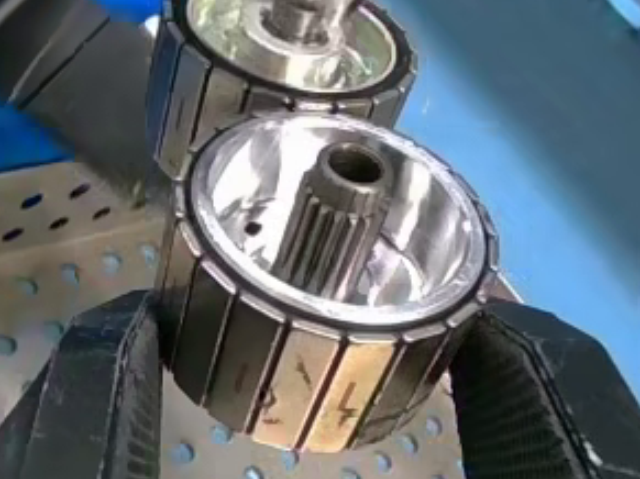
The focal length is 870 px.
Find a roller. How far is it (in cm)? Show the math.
Position in the image: (324, 282)
Edge pixels: (224, 422), (395, 132)
Span in pixels = √((395 - 224)² + (422 - 132)²) = 337 px
True span ≈ 3.6 cm
Distance from the camera = focal length · true span / span in pixels = 870 · 3.6 / 337 = 9.3 cm
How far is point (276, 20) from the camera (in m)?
0.109
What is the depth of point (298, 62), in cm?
10.8
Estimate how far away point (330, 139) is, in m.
0.094
